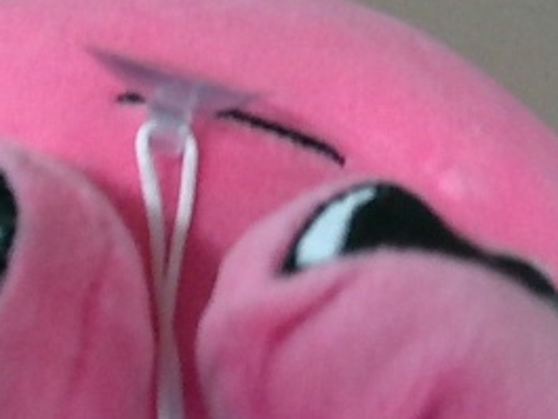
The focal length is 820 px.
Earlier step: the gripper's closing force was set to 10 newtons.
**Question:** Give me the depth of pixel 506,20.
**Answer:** Estimated at 22.9 centimetres.

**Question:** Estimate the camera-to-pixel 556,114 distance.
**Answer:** The camera is 23.1 centimetres from pixel 556,114.

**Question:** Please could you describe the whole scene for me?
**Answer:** A soft pink plush toy fills most of the view, with raised, rounded parts carrying black and white eye details. A clear suction cup with a looped white cord sits in front of a thin black line on the toy. A plain, blurry greyish-brown background shows in the upper right corner.

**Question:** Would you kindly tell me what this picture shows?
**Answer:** It shows a close-up of a pink plush toy with black and white eye details and a clear suction cup on a white cord.

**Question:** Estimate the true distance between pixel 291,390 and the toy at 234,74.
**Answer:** Looks like 5.9 centimetres.

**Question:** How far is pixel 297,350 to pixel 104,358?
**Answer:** About 2.1 centimetres apart.

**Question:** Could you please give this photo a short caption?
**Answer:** Close-up of a pink plush toy

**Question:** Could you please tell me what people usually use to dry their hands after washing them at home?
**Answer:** A hand towel

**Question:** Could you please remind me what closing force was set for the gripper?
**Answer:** The gripper's closing force was set to 10 newtons.

